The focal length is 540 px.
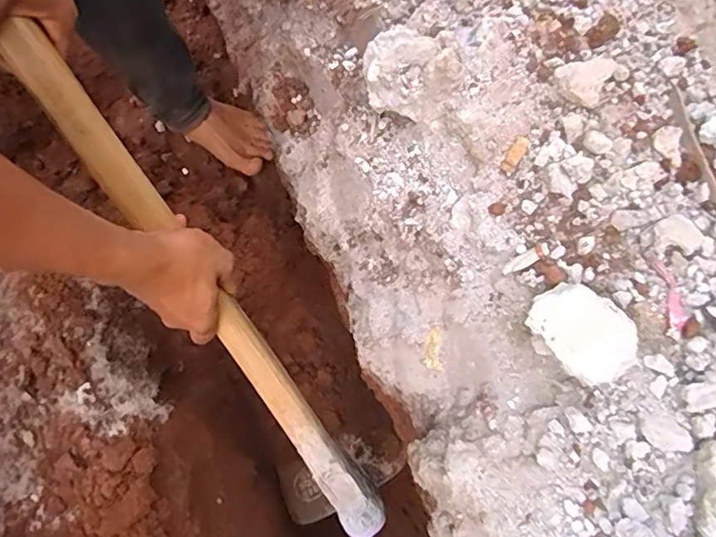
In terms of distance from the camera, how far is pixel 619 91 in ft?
1.208

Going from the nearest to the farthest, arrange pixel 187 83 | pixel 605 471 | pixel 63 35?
pixel 605 471 < pixel 63 35 < pixel 187 83

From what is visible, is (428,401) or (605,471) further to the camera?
(428,401)

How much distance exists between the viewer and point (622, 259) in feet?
1.174

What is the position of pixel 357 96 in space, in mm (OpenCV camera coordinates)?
(0, -149, 459)

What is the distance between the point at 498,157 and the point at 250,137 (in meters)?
0.580

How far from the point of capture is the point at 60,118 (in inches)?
15.73

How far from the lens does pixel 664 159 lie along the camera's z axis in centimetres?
35.4

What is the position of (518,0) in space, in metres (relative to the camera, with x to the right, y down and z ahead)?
(0.125, -0.209, 0.403)

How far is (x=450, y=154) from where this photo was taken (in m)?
0.408

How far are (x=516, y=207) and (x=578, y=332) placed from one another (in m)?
0.099

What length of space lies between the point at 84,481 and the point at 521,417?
16.43 inches

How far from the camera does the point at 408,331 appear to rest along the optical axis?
0.448 meters

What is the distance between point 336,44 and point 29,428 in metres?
0.483

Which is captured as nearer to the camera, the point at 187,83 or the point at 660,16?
the point at 660,16

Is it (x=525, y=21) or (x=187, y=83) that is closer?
(x=525, y=21)

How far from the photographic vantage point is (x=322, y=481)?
0.607 meters

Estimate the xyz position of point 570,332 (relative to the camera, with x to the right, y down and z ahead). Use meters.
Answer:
(0.133, 0.039, 0.334)

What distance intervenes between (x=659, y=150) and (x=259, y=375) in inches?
16.06

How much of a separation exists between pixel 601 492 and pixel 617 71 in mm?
281

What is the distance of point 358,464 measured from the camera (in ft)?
2.382

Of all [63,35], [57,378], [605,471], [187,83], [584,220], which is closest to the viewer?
[605,471]

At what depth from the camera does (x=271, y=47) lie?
562 millimetres
